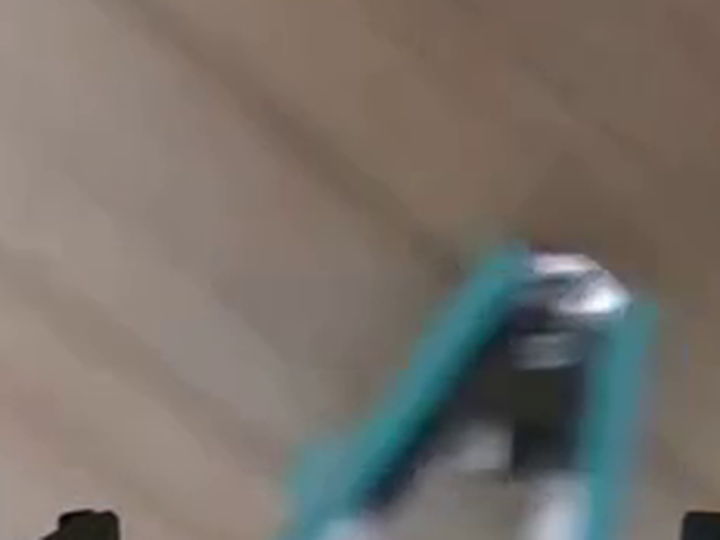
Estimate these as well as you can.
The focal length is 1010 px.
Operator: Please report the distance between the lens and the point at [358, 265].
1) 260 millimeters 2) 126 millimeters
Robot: 2)
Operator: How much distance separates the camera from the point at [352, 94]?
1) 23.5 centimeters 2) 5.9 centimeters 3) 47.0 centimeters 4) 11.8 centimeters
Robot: 4)
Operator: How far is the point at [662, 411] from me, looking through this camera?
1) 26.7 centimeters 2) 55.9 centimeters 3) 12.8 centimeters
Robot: 3)
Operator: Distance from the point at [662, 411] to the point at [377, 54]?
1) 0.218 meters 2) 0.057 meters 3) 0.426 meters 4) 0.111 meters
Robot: 2)
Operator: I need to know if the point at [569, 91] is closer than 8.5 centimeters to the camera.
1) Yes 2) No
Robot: 2)
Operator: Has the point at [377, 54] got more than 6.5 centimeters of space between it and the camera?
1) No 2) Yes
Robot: 2)
